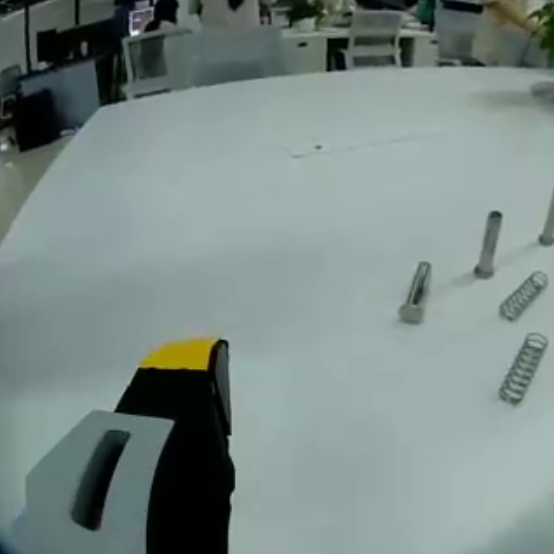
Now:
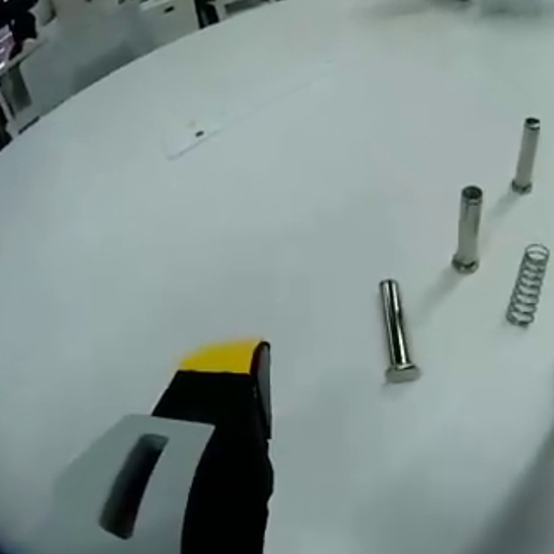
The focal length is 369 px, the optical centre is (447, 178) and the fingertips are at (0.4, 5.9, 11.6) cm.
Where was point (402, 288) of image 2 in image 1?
[433, 272]
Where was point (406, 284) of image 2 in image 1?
[436, 272]
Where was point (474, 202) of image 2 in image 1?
[495, 220]
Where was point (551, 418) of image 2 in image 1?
[501, 383]
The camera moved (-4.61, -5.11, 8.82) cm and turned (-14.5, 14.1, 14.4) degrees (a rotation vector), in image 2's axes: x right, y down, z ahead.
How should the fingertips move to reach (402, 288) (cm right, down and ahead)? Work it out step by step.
Match in image 1: (433, 272)
Lens distortion: small
Without the rotation = (433, 272) rotated by (14.5, -14.1, -14.4) degrees = (354, 191)
Disparity in y = 191 - 288 = -97 px
Pixels from centre = 191 - 178 = 13 px
Depth = (focal length * move down - pixels from centre * move ahead) / disparity = (369 * (-5.11) - 13 * 8.82) / (-97) = (-1885.59 - 114.66) / (-97) = -2000.25 / (-97) = 20.6 cm
Right of the camera ~ -2.6 cm
Down from the camera ~ 6.4 cm
Offset = (right, down, depth) - fingertips = (-2.6, 6.4, 20.6) - (0.4, 5.9, 11.6) = (-3.0, 0.5, 9.0) cm
Would closing now pinch that exact spot? no
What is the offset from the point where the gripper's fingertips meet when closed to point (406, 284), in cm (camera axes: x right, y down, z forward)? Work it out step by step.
Match in image 1: (436, 272)
Lens distortion: small
Without the rotation = (436, 272) rotated by (14.5, -14.1, -14.4) degrees = (357, 190)
Disparity in y = 190 - 284 = -94 px
Pixels from centre = 190 - 178 = 12 px
Depth = (focal length * move down - pixels from centre * move ahead) / disparity = (369 * (-5.11) - 12 * 8.82) / (-94) = (-1885.59 - 105.84) / (-94) = -1991.43 / (-94) = 21.2 cm
Right of the camera ~ -2.4 cm
Down from the camera ~ 6.3 cm
Offset = (right, down, depth) - fingertips = (-2.4, 6.3, 21.2) - (0.4, 5.9, 11.6) = (-2.8, 0.4, 9.6) cm
Would closing now pinch that exact spot? no
